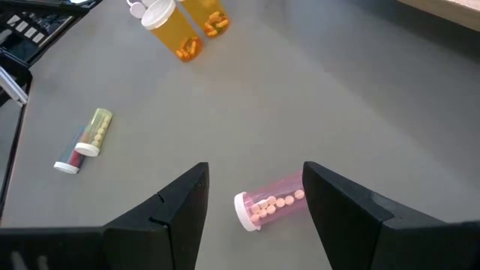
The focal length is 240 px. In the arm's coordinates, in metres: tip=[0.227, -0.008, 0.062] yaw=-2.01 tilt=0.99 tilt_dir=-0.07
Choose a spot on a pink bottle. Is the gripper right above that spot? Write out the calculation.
Pink bottle: at (271, 202)
Spot straight below the gripper: (310, 213)
Offset right in the picture ≈ -0.022 m
Offset up in the picture ≈ 0.006 m
Picture right, in the arm's axes = (cos(yaw), sin(yaw)) = (cos(-2.01), sin(-2.01)) = (-0.425, -0.905)
Picture up, in the arm's axes = (-sin(yaw), cos(yaw)) = (0.905, -0.425)
Move = offset right * picture right + offset up * picture up = -0.022 * (-0.425, -0.905) + 0.006 * (0.905, -0.425) = (0.015, 0.017) m
New position = tip + move = (0.227, -0.008) + (0.015, 0.017) = (0.242, 0.009) m
Distance to move = sqrt(0.015^2 + 0.017^2) = 0.023 m
Lined up (within 0.02 m)? 0.023 >= 0.02, so no
